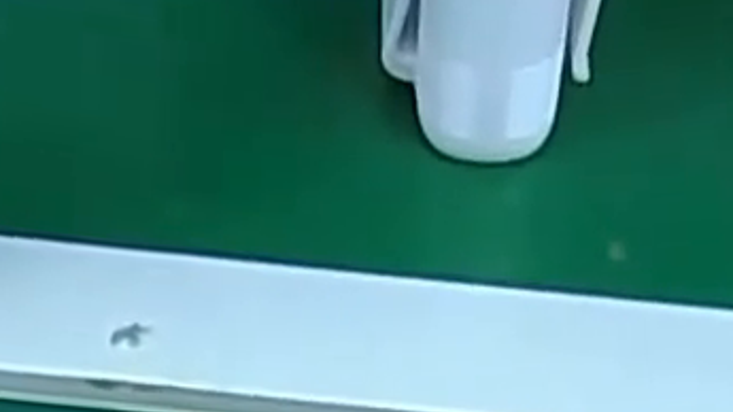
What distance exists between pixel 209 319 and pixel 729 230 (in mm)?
432

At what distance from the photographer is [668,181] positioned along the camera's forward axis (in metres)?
0.756

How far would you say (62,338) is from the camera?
0.352m

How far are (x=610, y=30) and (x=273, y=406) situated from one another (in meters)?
0.470

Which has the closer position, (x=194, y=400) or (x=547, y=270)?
(x=194, y=400)

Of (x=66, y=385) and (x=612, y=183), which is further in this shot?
(x=612, y=183)

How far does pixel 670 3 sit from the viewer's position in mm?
768

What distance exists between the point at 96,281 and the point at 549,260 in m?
0.412

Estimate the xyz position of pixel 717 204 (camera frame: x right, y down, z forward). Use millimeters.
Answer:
(179, 0, 738)

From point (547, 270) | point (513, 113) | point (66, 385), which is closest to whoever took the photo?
point (66, 385)

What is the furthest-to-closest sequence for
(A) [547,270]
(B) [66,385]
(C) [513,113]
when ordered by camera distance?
(A) [547,270] > (C) [513,113] > (B) [66,385]

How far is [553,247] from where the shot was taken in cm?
74.6

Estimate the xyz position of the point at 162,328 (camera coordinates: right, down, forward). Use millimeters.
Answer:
(-48, 29, 354)

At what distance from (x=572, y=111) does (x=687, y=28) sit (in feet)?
0.250

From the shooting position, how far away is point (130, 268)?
369 mm

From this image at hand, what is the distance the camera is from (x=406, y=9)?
1.258 ft

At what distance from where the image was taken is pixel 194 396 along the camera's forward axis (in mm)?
348

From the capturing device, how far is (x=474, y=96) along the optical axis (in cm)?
37.7

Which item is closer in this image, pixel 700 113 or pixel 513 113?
pixel 513 113

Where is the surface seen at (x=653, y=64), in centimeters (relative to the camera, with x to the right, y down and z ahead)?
(15.4, -7.6, 77.6)

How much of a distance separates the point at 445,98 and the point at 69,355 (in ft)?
0.374

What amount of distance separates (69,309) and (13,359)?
0.70 inches

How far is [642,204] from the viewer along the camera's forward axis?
751 mm
